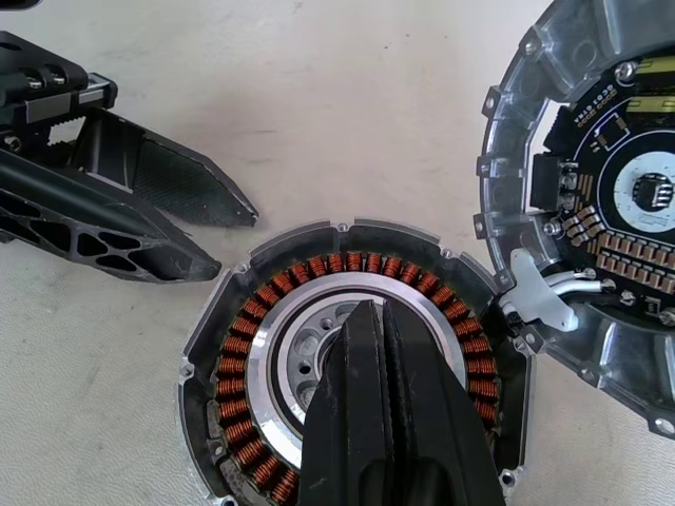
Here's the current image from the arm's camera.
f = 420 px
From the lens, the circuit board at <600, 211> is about 9.2 centimeters away.
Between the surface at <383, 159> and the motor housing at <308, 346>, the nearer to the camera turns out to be the motor housing at <308, 346>.
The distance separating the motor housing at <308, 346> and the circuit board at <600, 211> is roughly 7.9 centimeters.
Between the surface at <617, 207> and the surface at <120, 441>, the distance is 14.6 centimeters.
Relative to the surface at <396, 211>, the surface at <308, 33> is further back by 9.2 centimeters.
